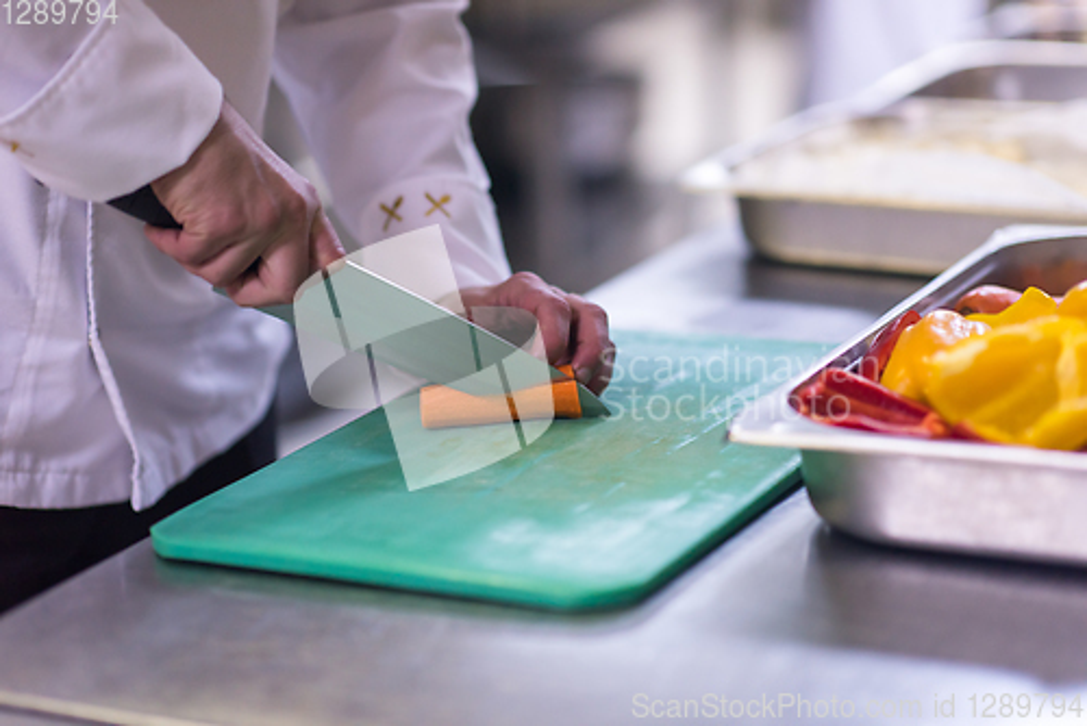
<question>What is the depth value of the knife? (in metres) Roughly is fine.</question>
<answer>0.97</answer>
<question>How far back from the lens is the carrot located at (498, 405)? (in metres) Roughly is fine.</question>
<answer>1.01</answer>
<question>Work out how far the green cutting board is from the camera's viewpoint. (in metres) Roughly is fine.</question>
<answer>0.91</answer>
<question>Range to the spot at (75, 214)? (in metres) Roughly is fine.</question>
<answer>1.05</answer>
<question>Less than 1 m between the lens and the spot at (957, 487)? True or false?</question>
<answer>true</answer>
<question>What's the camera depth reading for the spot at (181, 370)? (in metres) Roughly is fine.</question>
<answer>1.14</answer>
